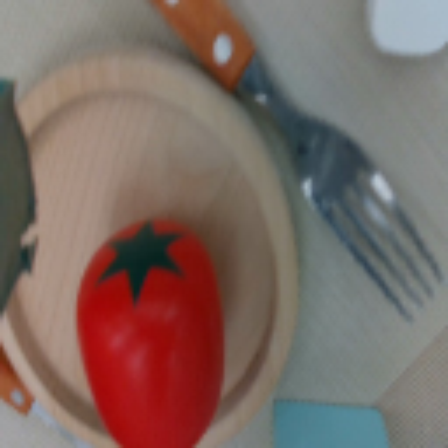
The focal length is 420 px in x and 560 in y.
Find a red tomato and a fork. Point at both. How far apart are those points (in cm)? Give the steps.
Red tomato: pixel (152, 334), depth: about 14.0 cm
Fork: pixel (334, 176), depth: about 16.8 cm
Difference across the image: about 7.9 cm
Depth difference = 16.8 - 14.0 = 2.8 cm
Total distance = sqrt(difference across the image^2 + depth difference^2) = sqrt(7.9^2 + 2.8^2) = 8.4 cm
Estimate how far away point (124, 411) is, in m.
0.147
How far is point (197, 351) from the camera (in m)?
0.147
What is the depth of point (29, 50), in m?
0.163
